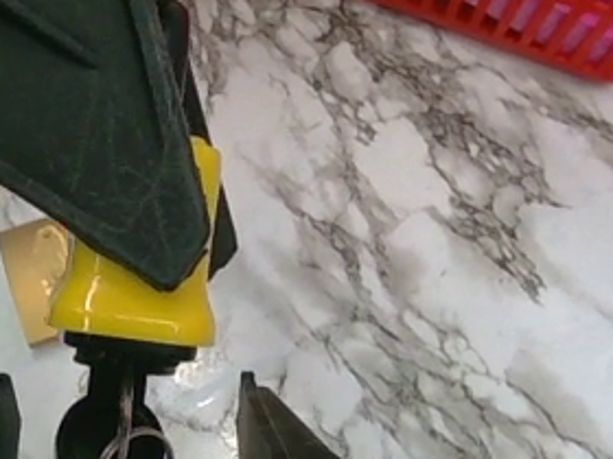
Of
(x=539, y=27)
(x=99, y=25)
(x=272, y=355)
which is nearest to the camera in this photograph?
(x=99, y=25)

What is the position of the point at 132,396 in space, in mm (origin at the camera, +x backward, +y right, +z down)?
(-159, -33, 32)

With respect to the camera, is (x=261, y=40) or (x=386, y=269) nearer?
(x=386, y=269)

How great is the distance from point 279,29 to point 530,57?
14.3 cm

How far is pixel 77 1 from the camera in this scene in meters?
0.130

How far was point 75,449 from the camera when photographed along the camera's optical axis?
159 mm

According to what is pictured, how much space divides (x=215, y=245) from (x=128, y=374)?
0.126 ft

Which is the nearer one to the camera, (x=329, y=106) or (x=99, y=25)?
(x=99, y=25)

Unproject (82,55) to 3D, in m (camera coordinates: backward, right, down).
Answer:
(-0.129, -0.034, -0.026)

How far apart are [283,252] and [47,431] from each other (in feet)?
0.504

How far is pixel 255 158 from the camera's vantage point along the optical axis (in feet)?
1.583

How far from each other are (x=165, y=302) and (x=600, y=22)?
384 mm

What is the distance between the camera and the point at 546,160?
49.4 cm

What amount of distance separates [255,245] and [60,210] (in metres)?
0.331

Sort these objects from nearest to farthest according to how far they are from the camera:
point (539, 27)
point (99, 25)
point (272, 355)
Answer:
point (99, 25), point (272, 355), point (539, 27)

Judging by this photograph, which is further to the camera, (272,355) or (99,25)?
(272,355)

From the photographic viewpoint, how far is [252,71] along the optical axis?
508 mm

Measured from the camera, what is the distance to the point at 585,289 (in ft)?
1.517

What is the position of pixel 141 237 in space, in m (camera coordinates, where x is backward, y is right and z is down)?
(-0.131, -0.025, 0.001)

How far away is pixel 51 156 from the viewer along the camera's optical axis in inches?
5.08

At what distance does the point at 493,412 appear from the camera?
0.431 metres

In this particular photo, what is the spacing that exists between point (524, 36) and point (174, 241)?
40.1 cm

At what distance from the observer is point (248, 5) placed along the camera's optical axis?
1.732 ft
